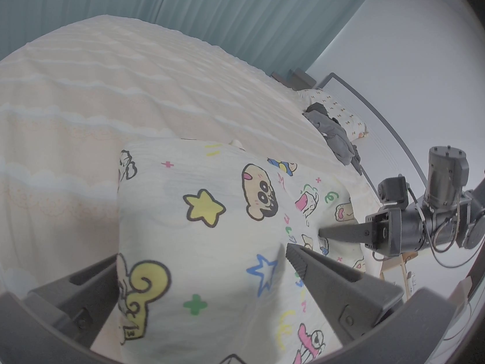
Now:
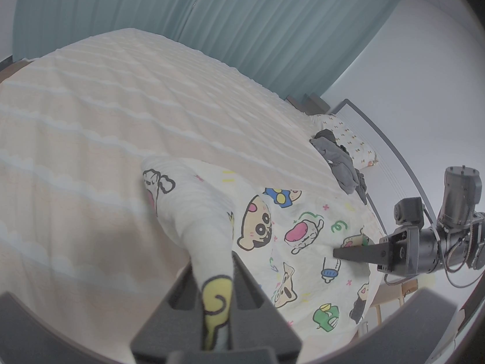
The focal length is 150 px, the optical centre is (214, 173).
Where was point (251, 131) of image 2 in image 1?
[249, 105]
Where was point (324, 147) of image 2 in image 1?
[317, 120]
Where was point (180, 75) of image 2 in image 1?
[165, 52]
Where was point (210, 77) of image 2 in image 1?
[196, 54]
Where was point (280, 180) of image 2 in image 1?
[287, 152]
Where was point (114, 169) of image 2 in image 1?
[106, 153]
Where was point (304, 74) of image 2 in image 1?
[287, 49]
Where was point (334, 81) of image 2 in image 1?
[318, 56]
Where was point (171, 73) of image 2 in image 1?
[155, 50]
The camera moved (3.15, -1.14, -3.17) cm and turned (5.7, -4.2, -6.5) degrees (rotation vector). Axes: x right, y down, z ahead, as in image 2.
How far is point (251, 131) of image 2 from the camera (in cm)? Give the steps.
Same point in image 1: (249, 105)
Lens distortion: too large to triangulate
Estimated depth ~ 39.4 cm
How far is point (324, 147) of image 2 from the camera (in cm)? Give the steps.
Same point in image 1: (317, 120)
Lens distortion: too large to triangulate
Estimated depth ~ 65.7 cm
